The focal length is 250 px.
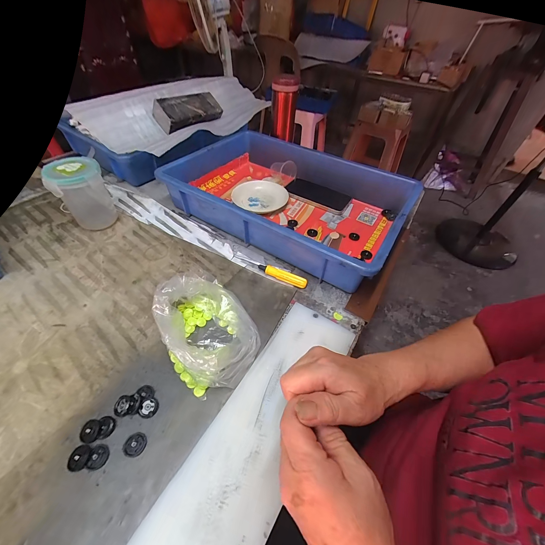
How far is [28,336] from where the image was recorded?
1.031 feet

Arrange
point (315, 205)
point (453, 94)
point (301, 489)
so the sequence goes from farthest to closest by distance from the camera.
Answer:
point (453, 94) > point (315, 205) > point (301, 489)

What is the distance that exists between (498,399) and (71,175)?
57.4 cm

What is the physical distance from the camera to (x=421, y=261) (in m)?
1.316

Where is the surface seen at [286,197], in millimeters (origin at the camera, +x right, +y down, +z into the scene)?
(30, -158, 526)

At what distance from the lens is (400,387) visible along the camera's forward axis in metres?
0.230

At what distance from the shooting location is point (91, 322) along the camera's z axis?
334mm

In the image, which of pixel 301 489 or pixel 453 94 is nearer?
pixel 301 489

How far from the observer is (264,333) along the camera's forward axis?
33.7 centimetres

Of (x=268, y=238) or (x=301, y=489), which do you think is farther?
(x=268, y=238)

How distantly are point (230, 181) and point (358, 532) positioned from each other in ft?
1.942

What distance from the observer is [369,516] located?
152 millimetres

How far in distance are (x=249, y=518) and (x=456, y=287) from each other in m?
1.334

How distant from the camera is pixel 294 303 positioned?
0.367 metres

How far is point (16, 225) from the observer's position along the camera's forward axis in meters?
0.438

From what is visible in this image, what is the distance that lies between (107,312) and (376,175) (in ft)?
1.722

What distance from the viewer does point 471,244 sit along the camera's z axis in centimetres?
135.7

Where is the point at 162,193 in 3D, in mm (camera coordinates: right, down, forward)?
(-237, -170, 536)

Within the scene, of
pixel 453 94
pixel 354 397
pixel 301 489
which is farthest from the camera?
pixel 453 94

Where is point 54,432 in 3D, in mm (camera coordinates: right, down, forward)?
(-221, 163, 252)

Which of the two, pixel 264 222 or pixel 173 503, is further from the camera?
pixel 264 222

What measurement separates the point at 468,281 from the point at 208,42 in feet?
5.887

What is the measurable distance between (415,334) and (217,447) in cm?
101.8
